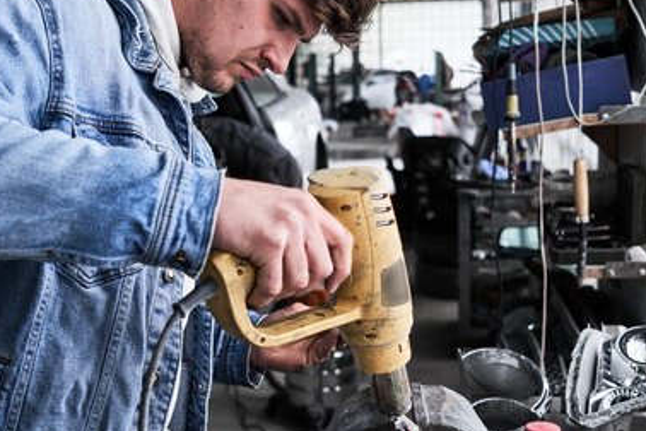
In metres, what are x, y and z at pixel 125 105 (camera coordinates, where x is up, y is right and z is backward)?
(0.14, -0.26, -1.18)

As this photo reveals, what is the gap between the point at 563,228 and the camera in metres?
2.86

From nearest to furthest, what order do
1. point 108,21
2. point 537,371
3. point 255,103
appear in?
point 108,21
point 537,371
point 255,103

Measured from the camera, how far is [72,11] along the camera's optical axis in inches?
44.3

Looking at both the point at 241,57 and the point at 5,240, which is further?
the point at 241,57

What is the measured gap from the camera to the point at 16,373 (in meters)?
1.13

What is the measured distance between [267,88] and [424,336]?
2027 mm

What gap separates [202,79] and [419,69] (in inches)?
830

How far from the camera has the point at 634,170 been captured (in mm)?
2772

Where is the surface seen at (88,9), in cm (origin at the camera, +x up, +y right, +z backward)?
(26, -30, -115)

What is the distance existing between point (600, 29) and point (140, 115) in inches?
73.9

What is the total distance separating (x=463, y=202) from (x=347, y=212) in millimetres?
3521

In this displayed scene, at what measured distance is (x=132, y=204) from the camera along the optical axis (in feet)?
3.03

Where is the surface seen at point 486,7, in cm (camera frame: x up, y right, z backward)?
(379, 298, -1649)

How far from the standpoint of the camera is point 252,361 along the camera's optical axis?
164 centimetres

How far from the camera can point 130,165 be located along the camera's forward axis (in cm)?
94

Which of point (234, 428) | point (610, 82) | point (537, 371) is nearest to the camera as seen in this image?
point (537, 371)

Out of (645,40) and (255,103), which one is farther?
(255,103)

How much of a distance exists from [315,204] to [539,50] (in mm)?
1862

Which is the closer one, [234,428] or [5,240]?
[5,240]

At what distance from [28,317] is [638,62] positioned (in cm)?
215

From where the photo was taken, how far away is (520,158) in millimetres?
4747

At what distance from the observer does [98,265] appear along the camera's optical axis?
36.9 inches
